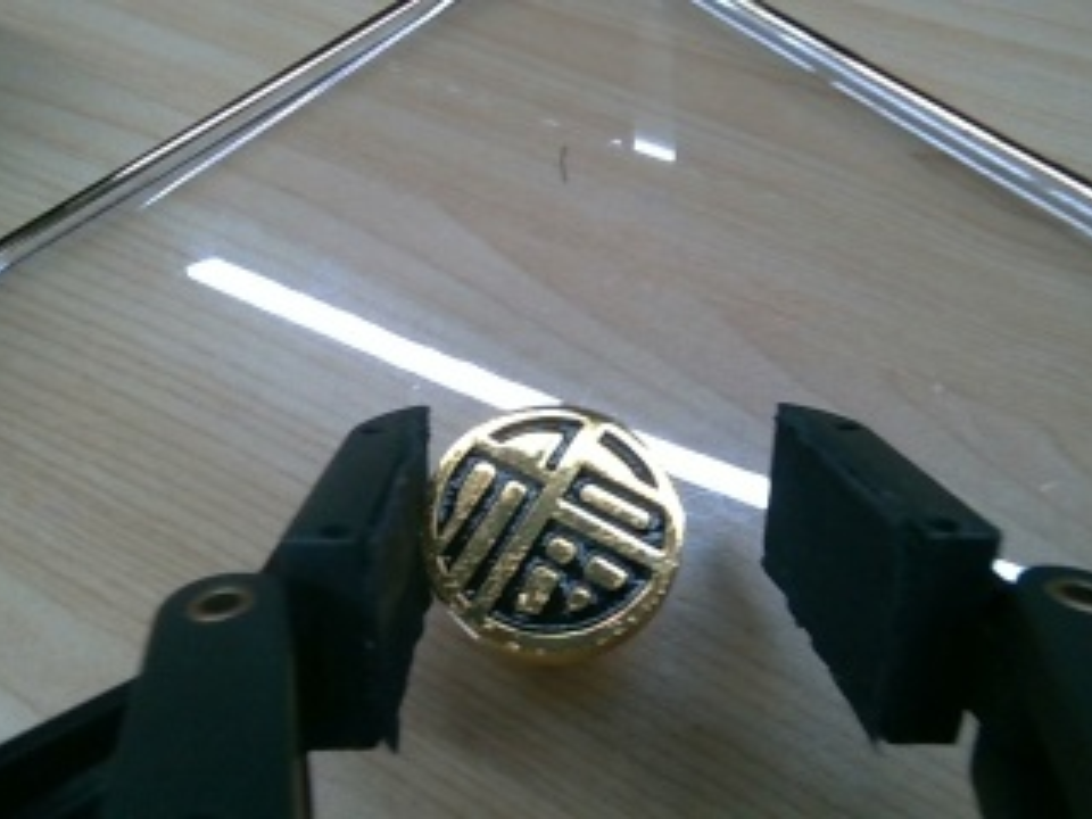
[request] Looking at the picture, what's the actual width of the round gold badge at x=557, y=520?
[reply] Just about 3.0 centimetres.
